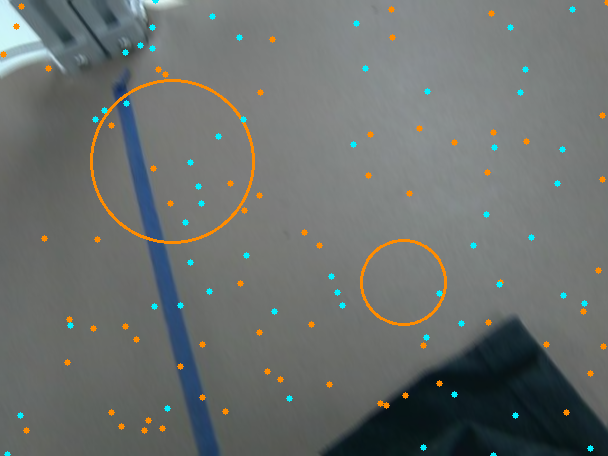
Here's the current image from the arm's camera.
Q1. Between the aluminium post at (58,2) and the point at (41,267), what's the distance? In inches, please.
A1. Roughly 6.6 inches.

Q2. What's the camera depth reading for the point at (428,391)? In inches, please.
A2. It's 9.9 inches away.

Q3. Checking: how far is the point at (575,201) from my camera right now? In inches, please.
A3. Estimated at 11.0 inches.

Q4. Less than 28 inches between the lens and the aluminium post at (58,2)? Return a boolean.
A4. true

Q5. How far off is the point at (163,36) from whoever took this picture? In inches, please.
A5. Roughly 15.5 inches from the viewpoint.

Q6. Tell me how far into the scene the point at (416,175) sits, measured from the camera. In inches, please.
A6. I'd estimate 12.0 inches.

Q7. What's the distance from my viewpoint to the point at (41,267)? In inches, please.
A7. It's roughly 13.0 inches from the lens.

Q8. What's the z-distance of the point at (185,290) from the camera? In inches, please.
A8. 12.0 inches from the camera.

